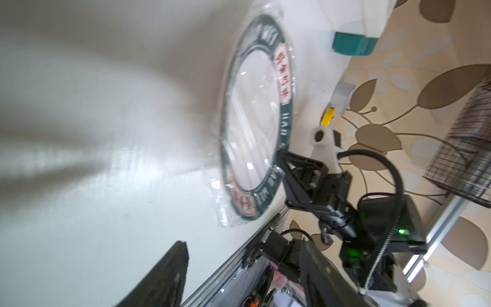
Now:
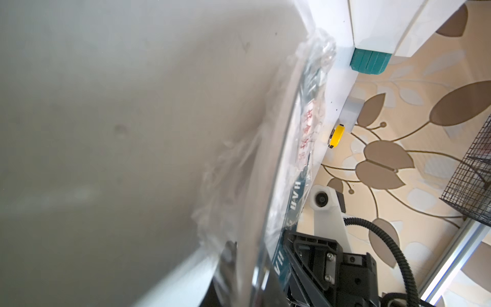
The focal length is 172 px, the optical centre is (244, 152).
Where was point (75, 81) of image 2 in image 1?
[127, 18]
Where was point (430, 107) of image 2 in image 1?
[418, 91]
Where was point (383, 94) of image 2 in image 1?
[375, 80]
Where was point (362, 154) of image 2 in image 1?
[354, 138]
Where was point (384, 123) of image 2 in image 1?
[375, 108]
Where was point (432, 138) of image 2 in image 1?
[419, 121]
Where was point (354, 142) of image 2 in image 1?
[346, 126]
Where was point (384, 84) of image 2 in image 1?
[376, 70]
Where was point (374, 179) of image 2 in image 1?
[364, 161]
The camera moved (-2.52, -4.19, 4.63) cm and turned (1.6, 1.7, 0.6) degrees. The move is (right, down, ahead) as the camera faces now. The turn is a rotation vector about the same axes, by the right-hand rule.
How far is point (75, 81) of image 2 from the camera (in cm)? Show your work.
Same point in image 1: (127, 18)
Lens distortion: small, but non-square pixels can throw off triangulation
Depth by eye: about 3.1 cm
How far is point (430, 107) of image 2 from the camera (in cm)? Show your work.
Same point in image 1: (418, 91)
Lens distortion: small
With the camera's turn undone = (418, 91) rotated by (-1.6, -1.7, -0.6) degrees = (406, 96)
Parallax in x = 406 - 430 = -24 px
Pixels from centre = 406 - 244 = 162 px
Depth = (focal length * move right - pixels from centre * move ahead) / parallax = (172 * (-2.52) - 162 * 4.63) / (-24) = (-433.44 - 750.06) / (-24) = -1183.5 / (-24) = 49.3 cm
